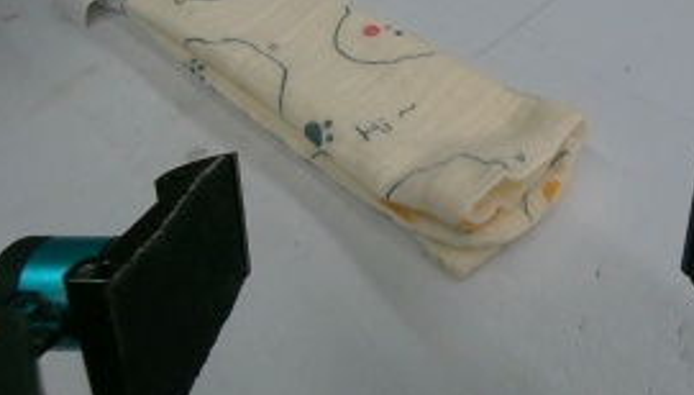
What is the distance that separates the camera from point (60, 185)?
9.55 inches

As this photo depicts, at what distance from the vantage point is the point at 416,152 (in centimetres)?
18.8

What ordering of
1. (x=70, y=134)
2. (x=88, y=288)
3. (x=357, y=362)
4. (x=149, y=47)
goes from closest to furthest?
(x=88, y=288) < (x=357, y=362) < (x=70, y=134) < (x=149, y=47)

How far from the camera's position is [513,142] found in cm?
17.7

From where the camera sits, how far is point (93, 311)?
6.8cm

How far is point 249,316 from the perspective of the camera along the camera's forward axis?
7.37 inches

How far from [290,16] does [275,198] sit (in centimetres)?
8.6

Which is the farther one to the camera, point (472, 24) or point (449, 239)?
point (472, 24)

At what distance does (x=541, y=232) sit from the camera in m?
0.186

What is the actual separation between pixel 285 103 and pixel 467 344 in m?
0.108

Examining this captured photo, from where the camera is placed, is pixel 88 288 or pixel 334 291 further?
pixel 334 291

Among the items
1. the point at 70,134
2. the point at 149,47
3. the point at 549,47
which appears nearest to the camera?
the point at 549,47

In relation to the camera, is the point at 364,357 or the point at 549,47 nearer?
the point at 364,357

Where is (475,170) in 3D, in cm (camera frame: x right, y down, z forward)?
(3.9, -0.8, 16.4)

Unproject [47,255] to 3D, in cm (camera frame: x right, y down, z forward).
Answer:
(-4.0, 0.8, 7.9)

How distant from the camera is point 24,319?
0.220ft

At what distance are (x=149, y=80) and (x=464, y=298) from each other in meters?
0.185

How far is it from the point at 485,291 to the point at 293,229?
7.2cm

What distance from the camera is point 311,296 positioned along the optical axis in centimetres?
18.8

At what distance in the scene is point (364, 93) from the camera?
0.698 feet

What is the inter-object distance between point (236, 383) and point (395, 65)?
0.128 metres

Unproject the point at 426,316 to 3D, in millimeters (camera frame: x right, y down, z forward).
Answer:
(26, 38, 177)

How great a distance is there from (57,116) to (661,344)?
0.266m
